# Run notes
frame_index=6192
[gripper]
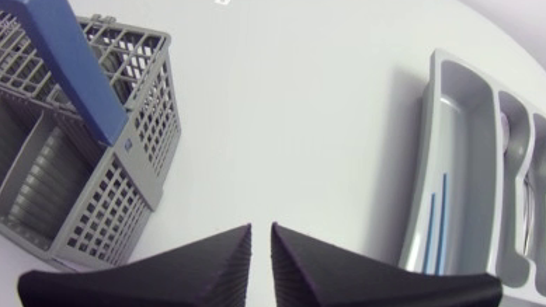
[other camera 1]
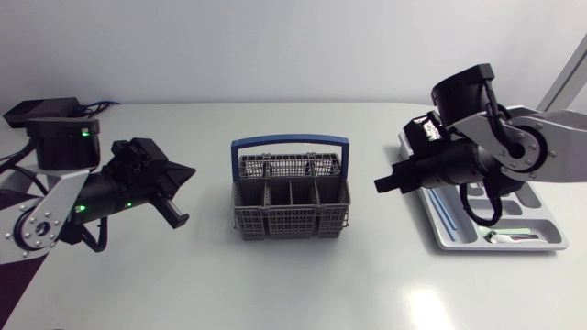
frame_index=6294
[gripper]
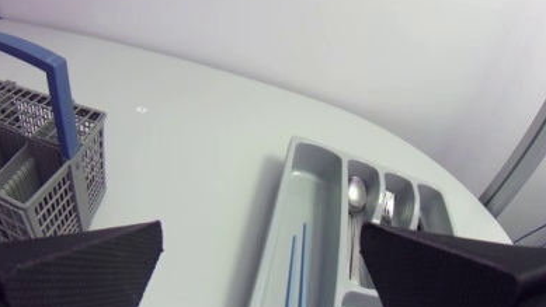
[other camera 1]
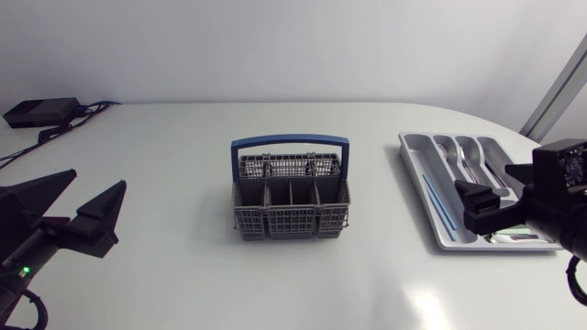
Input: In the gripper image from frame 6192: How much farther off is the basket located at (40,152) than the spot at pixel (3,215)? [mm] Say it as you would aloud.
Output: twenty-eight millimetres
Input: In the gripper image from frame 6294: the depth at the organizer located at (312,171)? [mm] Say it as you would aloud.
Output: five hundred fourteen millimetres
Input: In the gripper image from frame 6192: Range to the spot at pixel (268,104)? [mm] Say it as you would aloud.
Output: three hundred sixteen millimetres
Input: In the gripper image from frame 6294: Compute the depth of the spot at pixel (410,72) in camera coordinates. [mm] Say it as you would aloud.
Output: seven hundred twenty-three millimetres
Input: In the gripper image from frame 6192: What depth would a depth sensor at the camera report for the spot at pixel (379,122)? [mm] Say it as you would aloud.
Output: three hundred twenty-four millimetres
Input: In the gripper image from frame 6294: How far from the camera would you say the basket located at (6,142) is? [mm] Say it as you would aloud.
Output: two hundred forty-five millimetres
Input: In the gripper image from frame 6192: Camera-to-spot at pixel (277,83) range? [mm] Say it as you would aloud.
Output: three hundred thirty millimetres
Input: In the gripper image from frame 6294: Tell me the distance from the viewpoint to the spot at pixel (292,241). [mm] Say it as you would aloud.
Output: four hundred millimetres
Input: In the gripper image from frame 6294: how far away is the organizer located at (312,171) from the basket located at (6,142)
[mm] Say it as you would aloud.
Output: four hundred thirty-four millimetres
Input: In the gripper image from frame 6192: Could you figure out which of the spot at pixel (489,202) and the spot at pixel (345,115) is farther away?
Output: the spot at pixel (345,115)
